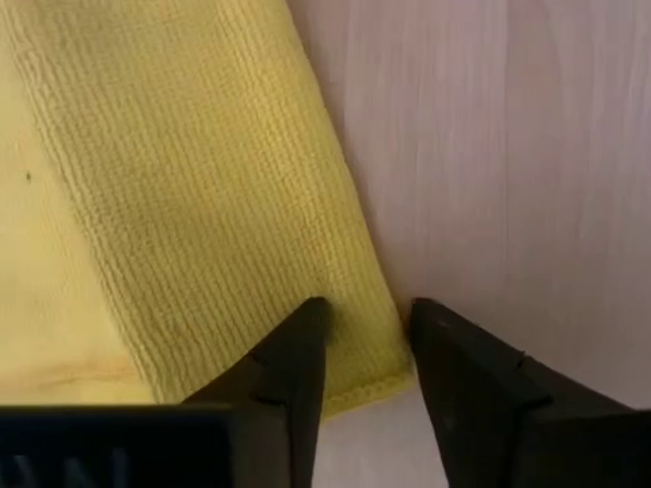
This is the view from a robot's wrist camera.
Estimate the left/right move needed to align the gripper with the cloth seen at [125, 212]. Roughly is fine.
6 centimeters left.
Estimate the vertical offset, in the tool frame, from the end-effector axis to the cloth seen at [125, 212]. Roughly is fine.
3 centimeters up.
